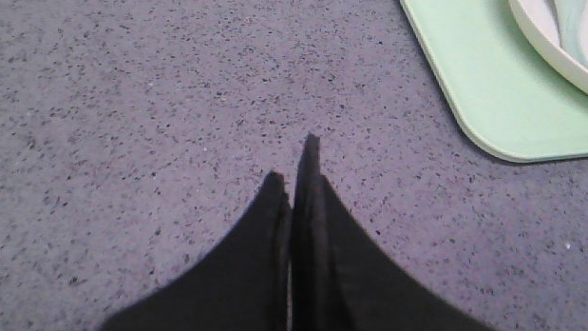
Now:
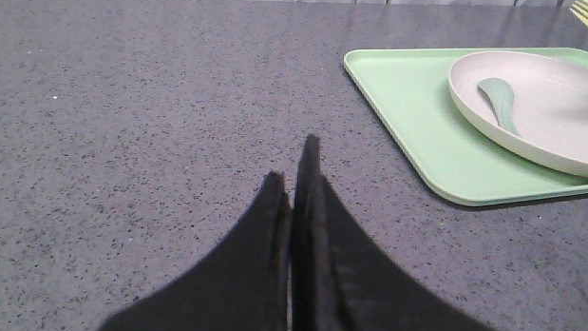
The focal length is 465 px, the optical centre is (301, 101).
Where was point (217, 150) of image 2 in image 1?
[193, 59]
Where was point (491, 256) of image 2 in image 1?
[529, 232]
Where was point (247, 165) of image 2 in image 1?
[231, 85]
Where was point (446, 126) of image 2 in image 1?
[492, 37]
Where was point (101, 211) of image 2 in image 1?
[32, 147]
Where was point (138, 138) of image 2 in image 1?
[88, 34]
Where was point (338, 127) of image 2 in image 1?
[354, 32]
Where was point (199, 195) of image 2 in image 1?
[166, 128]
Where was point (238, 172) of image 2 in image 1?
[219, 95]
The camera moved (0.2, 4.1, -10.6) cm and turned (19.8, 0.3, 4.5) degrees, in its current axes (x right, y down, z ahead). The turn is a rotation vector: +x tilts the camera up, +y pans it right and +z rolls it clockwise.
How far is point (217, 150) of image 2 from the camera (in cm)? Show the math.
In image 1: (193, 59)
Lens distortion: small
With the camera's turn undone = (193, 59) rotated by (-19.8, -0.3, -4.5) degrees = (190, 232)
Parallax in y = 232 - 150 = 82 px
Pixels from centre = 232 - 101 = 131 px
Depth = (focal length × move down - pixels from centre × move ahead) / parallax = (465 × 4.1 - 131 × (-10.6)) / 82 = (1906.5 - (-1388.6)) / 82 = 3295.1 / 82 = 40.2 cm
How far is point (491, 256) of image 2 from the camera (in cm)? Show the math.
In image 1: (529, 232)
Lens distortion: small
With the camera's turn undone = (529, 232) rotated by (-19.8, -0.3, -4.5) degrees = (583, 409)
Parallax in y = 409 - 256 = 153 px
Pixels from centre = 409 - 101 = 308 px
Depth = (focal length × move down - pixels from centre × move ahead) / parallax = (465 × 4.1 - 308 × (-10.6)) / 153 = (1906.5 - (-3264.8)) / 153 = 5171.3 / 153 = 33.8 cm
